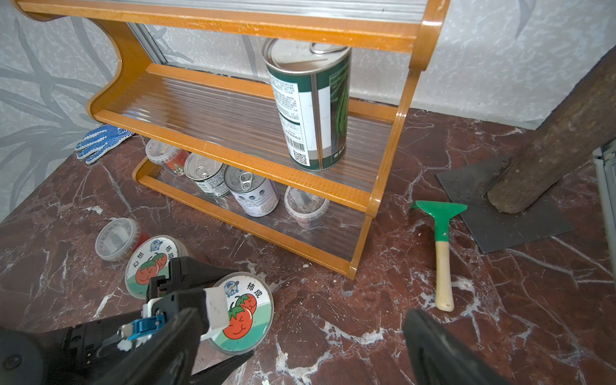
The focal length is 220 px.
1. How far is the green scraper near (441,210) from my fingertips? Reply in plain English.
approx 326 mm
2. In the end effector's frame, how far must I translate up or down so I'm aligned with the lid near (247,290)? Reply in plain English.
The gripper should go 136 mm down.
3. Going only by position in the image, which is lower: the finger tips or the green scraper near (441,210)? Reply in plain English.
The finger tips are lower in the image.
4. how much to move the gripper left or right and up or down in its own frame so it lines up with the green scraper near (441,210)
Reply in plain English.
It's 217 mm right and 84 mm down.
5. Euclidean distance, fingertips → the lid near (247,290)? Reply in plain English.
That's about 200 mm.
